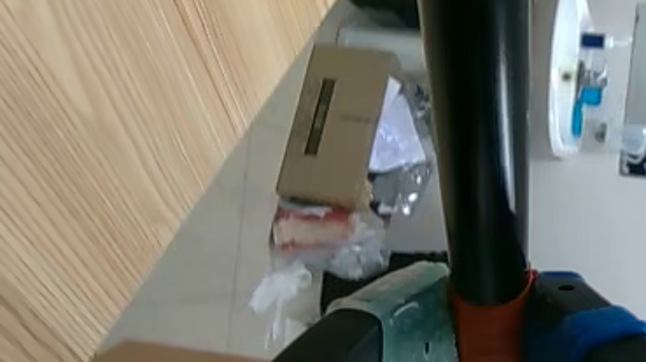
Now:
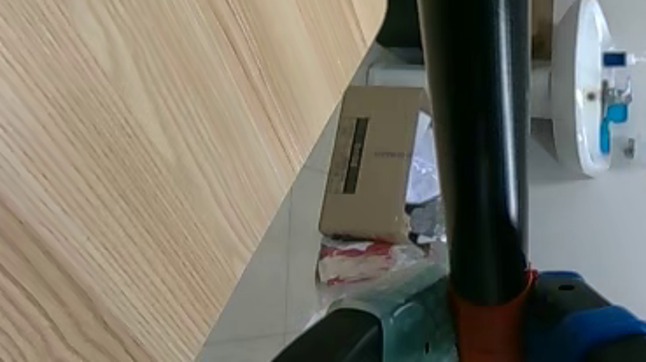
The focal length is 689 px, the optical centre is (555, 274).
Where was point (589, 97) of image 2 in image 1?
[564, 77]
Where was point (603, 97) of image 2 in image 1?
[578, 78]
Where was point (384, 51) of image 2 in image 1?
[355, 11]
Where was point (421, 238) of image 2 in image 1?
[382, 208]
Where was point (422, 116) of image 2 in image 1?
[392, 82]
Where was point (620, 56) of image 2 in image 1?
[599, 38]
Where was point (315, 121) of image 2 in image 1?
[264, 81]
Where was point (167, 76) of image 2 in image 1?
[88, 19]
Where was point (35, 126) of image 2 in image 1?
out of view
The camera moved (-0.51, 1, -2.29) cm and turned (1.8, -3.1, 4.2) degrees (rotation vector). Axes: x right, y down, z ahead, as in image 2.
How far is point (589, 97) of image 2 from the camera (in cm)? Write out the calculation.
In image 1: (564, 77)
Lens distortion: small
With the camera's turn undone = (564, 77) rotated by (-1.8, 3.1, -4.2) degrees = (588, 98)
Shift in x = 588 − 589 = -1 px, too small to triangulate
Depth by eye ≈ 221.9 cm
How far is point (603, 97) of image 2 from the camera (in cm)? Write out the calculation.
In image 1: (578, 78)
Lens distortion: small
With the camera's turn undone = (578, 78) rotated by (-1.8, 3.1, -4.2) degrees = (601, 98)
Shift in x = 601 − 603 = -2 px, too small to triangulate
Depth by eye ≈ 236.3 cm
